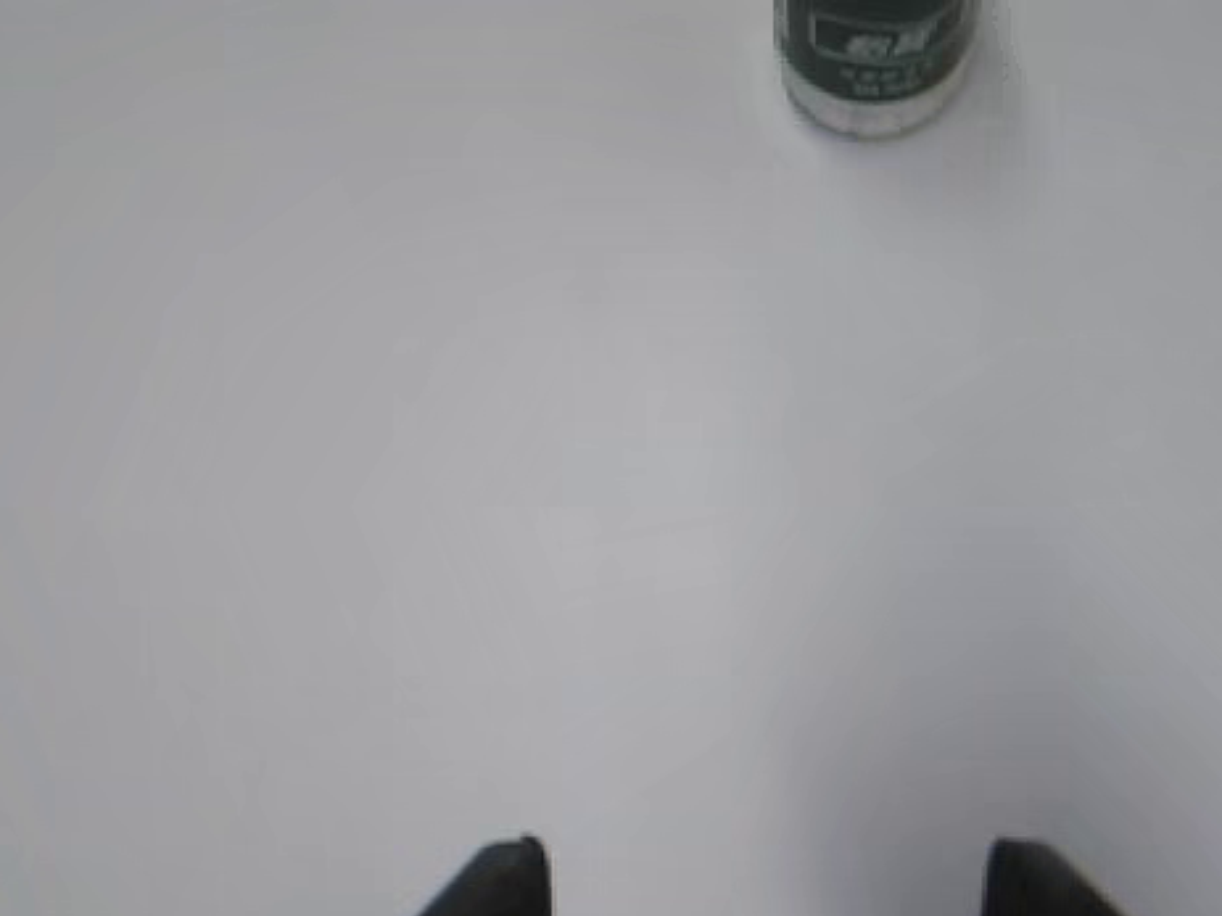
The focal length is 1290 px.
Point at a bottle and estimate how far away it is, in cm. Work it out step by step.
Location: (869, 67)
Endpoints: (782, 68), (964, 68)
Apparent size = 964 - 782 = 182 px
Physical size ≈ 5.1 cm
Depth = focal length × physical size / apparent size = 1290 × 5.1 / 182 = 36.1 cm
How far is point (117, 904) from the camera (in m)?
0.369
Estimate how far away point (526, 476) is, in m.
0.383
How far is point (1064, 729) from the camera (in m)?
0.357
